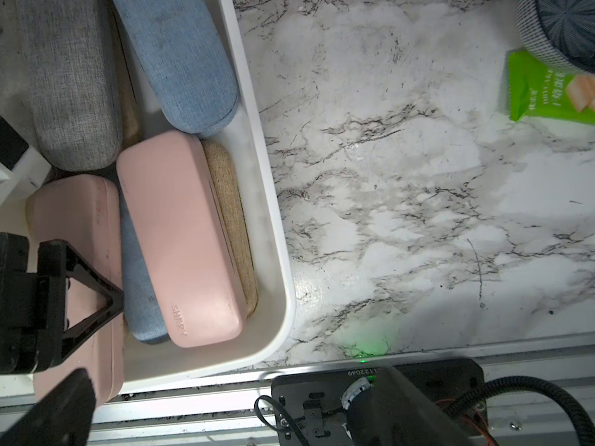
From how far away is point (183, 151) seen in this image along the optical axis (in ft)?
0.762

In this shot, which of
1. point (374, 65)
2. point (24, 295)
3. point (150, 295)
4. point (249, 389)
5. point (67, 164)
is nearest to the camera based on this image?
point (24, 295)

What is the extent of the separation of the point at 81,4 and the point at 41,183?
0.133 meters

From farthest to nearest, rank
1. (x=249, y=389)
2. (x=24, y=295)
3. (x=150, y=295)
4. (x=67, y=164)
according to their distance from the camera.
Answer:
(x=249, y=389), (x=150, y=295), (x=67, y=164), (x=24, y=295)

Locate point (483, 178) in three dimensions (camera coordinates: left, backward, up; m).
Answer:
(-0.164, -0.327, 0.039)

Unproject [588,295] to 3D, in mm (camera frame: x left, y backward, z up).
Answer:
(-260, -352, -61)

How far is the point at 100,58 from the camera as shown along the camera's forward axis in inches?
8.36

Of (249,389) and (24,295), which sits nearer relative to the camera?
(24,295)

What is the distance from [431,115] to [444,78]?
32mm

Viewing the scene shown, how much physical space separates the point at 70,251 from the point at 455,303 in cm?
33.9

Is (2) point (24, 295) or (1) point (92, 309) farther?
(1) point (92, 309)

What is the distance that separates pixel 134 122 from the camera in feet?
0.841

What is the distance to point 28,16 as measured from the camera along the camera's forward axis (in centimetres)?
19.4

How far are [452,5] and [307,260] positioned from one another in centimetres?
24.7

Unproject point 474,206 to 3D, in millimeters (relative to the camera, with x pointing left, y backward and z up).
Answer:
(-158, -330, 15)

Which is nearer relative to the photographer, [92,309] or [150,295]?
[92,309]

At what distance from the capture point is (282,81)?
0.296m

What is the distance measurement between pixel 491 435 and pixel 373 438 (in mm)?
141

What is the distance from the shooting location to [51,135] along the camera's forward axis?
0.684 feet

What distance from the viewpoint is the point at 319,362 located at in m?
0.337

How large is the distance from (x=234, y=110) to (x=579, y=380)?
0.401 metres

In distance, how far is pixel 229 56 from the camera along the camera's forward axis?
0.246 meters

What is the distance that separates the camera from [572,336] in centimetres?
35.6
